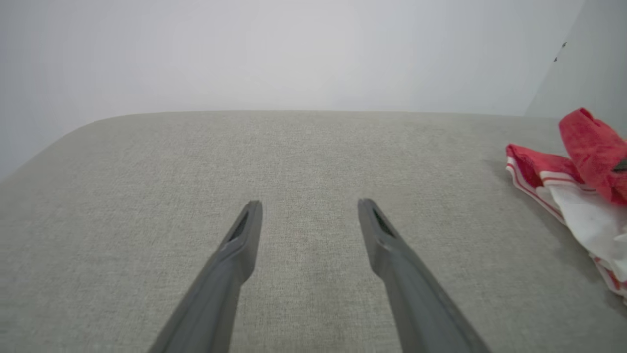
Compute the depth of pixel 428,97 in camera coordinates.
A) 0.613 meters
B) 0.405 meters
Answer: A)
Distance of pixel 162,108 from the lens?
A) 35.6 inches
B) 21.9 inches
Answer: B)
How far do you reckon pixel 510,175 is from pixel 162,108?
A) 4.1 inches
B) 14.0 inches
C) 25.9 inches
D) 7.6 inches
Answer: C)
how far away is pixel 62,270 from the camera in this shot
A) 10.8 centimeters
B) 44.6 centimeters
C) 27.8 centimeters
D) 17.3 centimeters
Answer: D)
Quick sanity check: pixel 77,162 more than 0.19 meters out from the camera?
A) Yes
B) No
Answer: A)
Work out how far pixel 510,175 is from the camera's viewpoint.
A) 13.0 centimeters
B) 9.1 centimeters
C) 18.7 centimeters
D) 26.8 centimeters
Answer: D)
